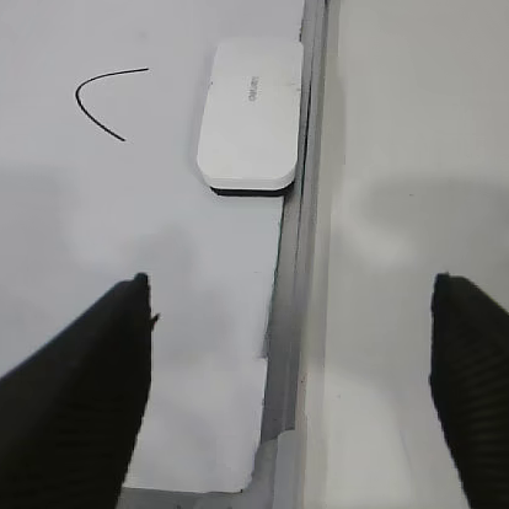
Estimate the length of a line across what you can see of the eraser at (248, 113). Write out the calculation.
Real size ≈ 6.4 cm
Opposite edges: (203, 111), (299, 116)
Size in pixels = sqrt((299 - 203)^2 + (116 - 111)^2) = 96 px
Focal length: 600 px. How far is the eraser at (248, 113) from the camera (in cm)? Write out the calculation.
Depth = focal length * real size / size in pixels = 600 * 6.4 / 96 = 40.0 cm
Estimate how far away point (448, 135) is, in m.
0.417
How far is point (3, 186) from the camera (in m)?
0.388
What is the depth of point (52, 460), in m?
0.077
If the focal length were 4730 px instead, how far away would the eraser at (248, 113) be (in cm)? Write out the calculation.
Depth = focal length * real size / size in pixels = 4730 * 6.4 / 96 = 315.3 cm
